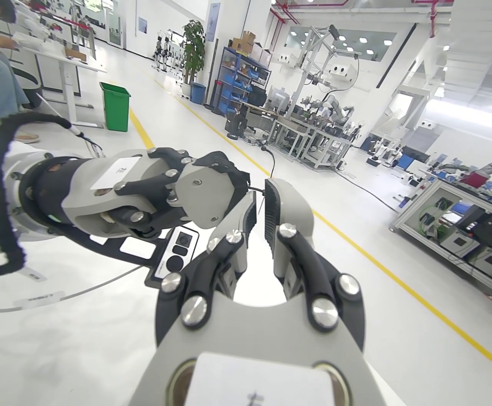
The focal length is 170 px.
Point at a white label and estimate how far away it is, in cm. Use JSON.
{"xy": [223, 380], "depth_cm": 4.1}
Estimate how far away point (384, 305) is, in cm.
136.2
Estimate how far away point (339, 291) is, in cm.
6.4
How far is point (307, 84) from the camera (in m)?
4.089
